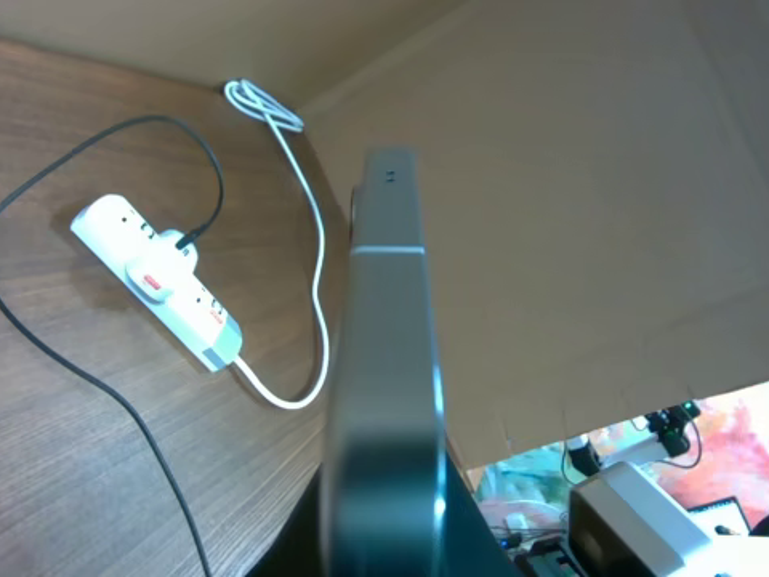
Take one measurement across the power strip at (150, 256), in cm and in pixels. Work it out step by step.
True size ~ 20.3 cm
Endpoints: (97, 202), (240, 346)
Size in the image = sqrt((240 - 97)**2 + (346 - 202)**2) = 203 px
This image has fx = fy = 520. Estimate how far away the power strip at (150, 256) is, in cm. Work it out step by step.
Depth = focal length * true size / size in the image = 520 * 20.3 / 203 = 52.0 cm
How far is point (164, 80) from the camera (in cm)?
68.4
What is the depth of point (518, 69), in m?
0.847
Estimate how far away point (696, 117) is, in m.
0.794
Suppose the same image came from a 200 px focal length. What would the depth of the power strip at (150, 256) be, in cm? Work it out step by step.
Depth = focal length * true size / size in the image = 200 * 20.3 / 203 = 20.0 cm
